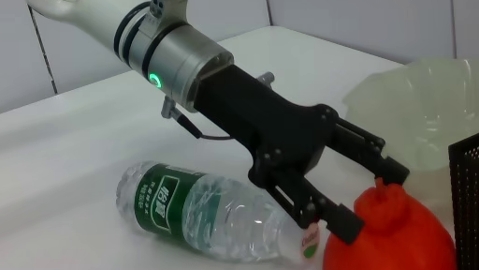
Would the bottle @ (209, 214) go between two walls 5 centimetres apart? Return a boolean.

False

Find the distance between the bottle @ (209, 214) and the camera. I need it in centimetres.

The bottle @ (209, 214) sits about 44.1 centimetres away.

